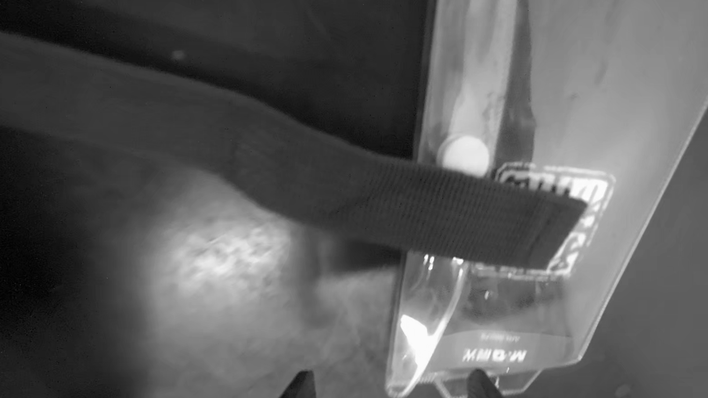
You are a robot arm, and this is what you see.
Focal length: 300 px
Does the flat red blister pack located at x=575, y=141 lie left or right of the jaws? right
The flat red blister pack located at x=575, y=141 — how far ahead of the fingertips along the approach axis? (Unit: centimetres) 2.2 cm
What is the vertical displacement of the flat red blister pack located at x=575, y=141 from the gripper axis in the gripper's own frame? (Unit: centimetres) up by 6.7 cm
